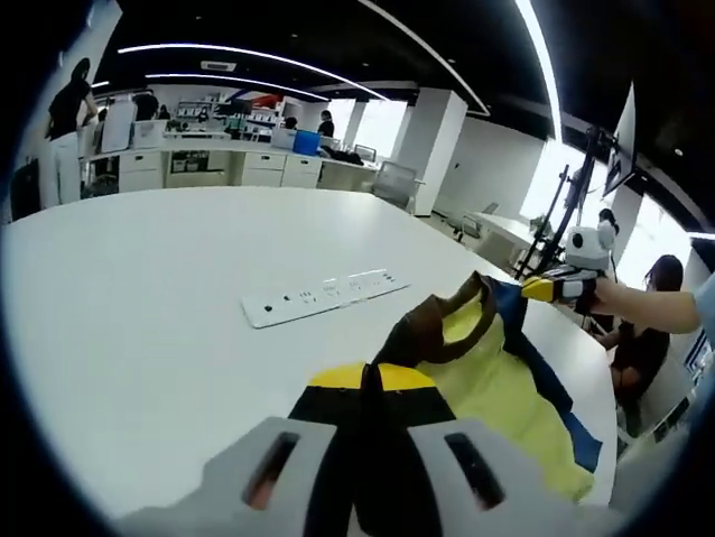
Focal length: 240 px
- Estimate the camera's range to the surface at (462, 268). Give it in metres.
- around 0.578 metres
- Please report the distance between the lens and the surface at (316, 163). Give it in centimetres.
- around 214.6 centimetres
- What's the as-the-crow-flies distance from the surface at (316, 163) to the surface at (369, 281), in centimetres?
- around 208.6 centimetres
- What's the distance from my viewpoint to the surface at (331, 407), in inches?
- around 2.9 inches
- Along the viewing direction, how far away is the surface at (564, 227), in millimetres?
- around 654 millimetres
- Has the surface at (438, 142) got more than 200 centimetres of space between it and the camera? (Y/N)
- Y
